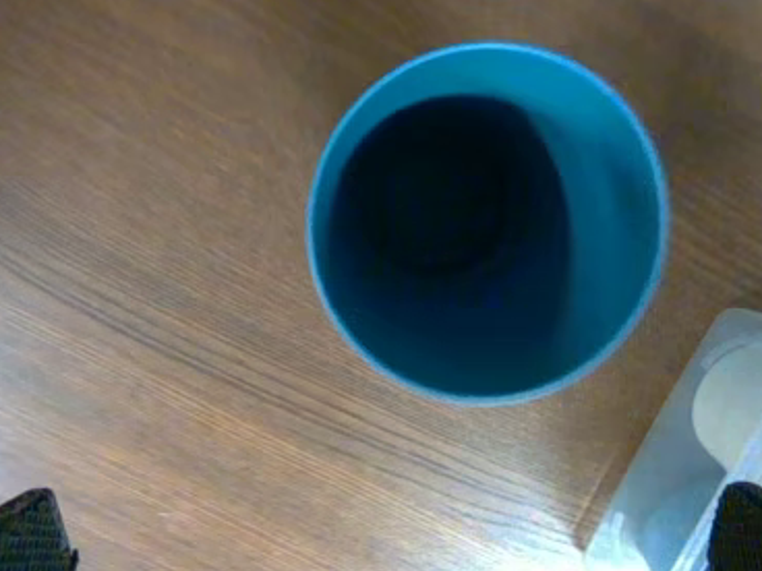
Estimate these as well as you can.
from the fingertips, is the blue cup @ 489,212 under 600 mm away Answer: yes
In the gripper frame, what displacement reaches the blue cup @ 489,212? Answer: 46 mm to the right / 42 mm down / 243 mm forward
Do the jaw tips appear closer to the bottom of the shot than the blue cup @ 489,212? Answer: yes
